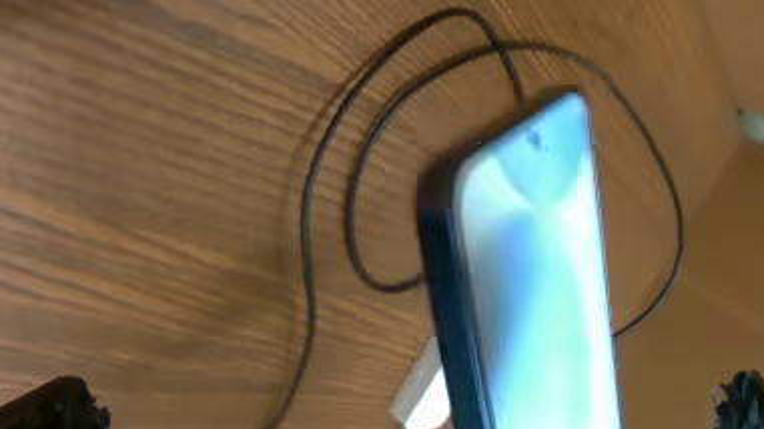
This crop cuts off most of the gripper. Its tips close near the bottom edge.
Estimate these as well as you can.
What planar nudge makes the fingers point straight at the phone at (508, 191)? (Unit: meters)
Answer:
0.017 m to the right, 0.020 m up
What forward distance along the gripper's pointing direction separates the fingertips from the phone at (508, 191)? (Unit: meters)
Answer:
about 0.034 m
